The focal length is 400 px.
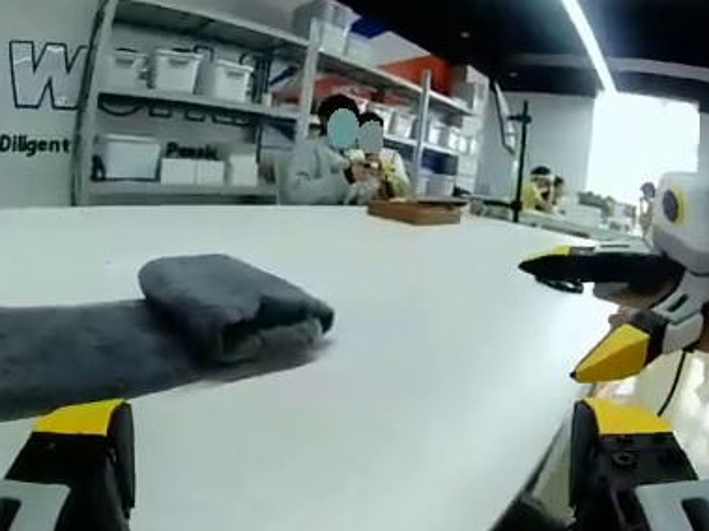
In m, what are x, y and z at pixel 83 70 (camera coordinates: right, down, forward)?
(-1.801, -1.251, 1.929)

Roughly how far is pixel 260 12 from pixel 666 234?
3.456m

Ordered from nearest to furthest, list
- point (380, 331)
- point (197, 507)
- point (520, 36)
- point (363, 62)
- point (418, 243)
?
point (197, 507)
point (380, 331)
point (418, 243)
point (363, 62)
point (520, 36)

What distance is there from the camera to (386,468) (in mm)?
235

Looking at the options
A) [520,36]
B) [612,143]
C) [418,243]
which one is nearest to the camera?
[418,243]

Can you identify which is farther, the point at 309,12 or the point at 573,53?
the point at 573,53

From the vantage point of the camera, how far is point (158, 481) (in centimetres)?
18.5

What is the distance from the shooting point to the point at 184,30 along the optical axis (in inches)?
88.30

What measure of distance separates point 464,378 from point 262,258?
45.2 cm

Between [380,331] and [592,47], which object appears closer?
[380,331]

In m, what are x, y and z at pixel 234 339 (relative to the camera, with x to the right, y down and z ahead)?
(-0.099, 0.063, 0.317)

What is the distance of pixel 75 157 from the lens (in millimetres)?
2082

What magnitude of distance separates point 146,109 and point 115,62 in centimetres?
62.4

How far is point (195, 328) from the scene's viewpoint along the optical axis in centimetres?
31.2

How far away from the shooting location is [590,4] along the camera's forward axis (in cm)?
274.7

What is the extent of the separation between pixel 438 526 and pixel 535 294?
0.580 m

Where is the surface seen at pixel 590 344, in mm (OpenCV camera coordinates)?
(317, 113, 461)

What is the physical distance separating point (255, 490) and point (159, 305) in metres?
0.231

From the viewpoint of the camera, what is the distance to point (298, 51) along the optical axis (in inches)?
110.11

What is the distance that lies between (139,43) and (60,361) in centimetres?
273.6

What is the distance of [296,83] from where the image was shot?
10.199ft

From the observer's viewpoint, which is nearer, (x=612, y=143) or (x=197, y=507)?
(x=197, y=507)

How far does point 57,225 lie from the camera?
0.705 m
